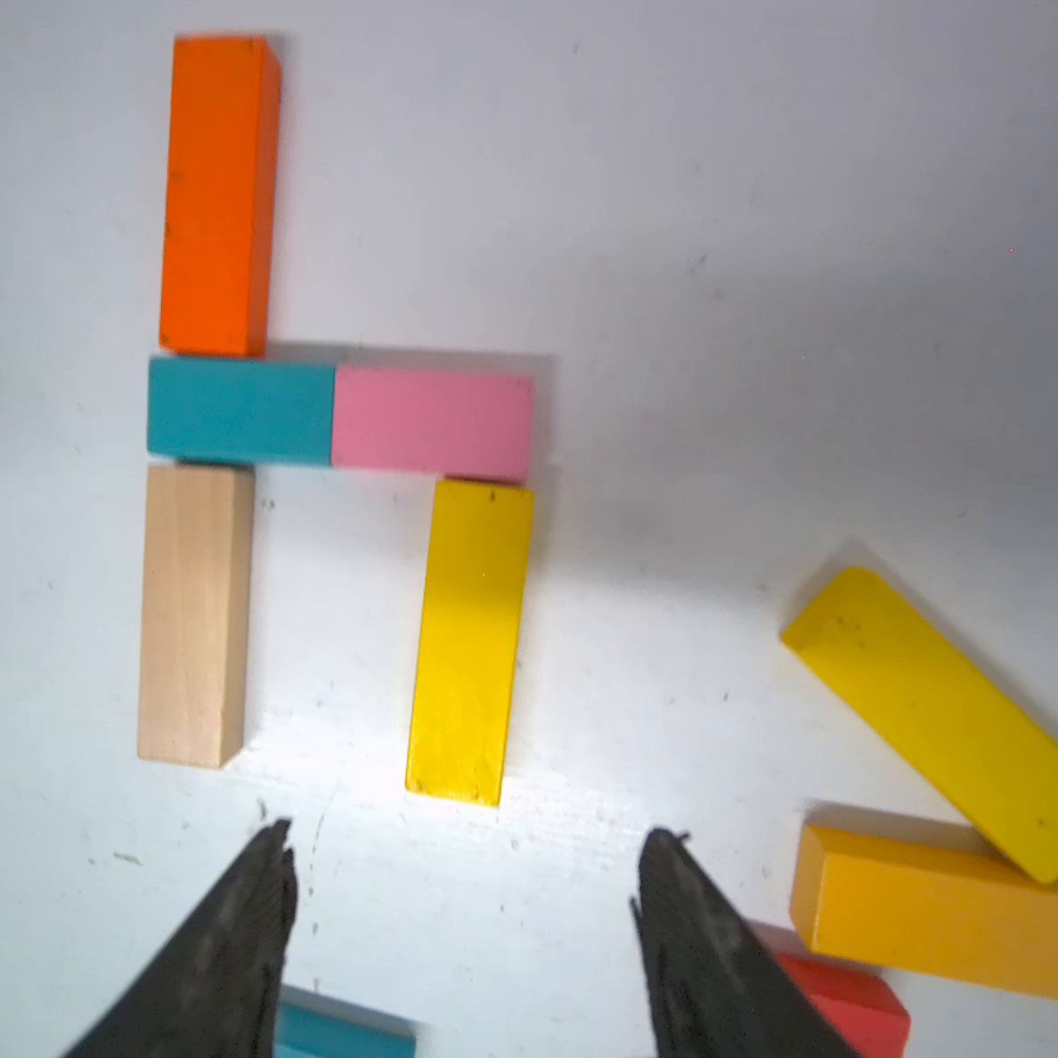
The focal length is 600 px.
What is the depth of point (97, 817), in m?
0.206
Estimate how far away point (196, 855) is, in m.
0.203
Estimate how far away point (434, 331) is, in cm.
18.7
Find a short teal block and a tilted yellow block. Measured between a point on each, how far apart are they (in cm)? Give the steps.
Short teal block: at (241, 410), depth ≈ 18.1 cm
Tilted yellow block: at (949, 721), depth ≈ 16.3 cm
Offset across the image ≈ 21.5 cm
Depth offset = 18.1 − 16.3 = 1.8 cm
Total distance = √(offset across the image² + depth offset²) = √(21.5² + 1.8²) = 21.6 cm
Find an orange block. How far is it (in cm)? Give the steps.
Pixel: (219, 191)
Opposite edges: (166, 192), (275, 197)
Size in the image = √((275 − 166)² + (197 − 192)²) = 109 px
Actual size ≈ 3.2 cm
Distance = focal length × actual size / size in the image = 600 × 3.2 / 109 = 17.6 cm
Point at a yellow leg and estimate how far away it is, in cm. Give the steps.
Pixel: (468, 641)
Opposite edges: (452, 800), (486, 484)
Size in the image = √((486 − 452)² + (800 − 484)²) = 318 px
Actual size ≈ 8.9 cm
Distance = focal length × actual size / size in the image = 600 × 8.9 / 318 = 16.8 cm
